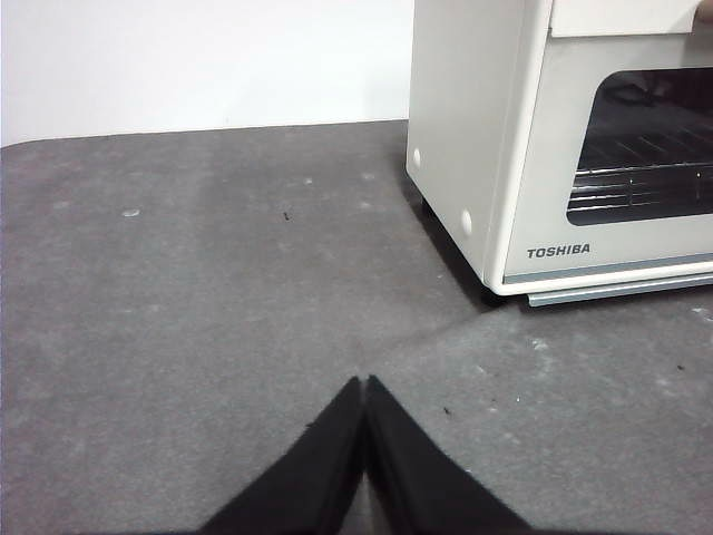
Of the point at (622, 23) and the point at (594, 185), the point at (594, 185) is lower.
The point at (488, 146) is 11.6 cm above the table.
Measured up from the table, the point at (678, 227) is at 6.3 cm.
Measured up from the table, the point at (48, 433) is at 0.0 cm.
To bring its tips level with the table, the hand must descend 12.3 cm.
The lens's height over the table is 21.5 cm.
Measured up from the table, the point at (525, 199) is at 9.4 cm.
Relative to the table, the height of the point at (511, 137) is 12.8 cm.
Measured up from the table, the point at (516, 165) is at 11.4 cm.
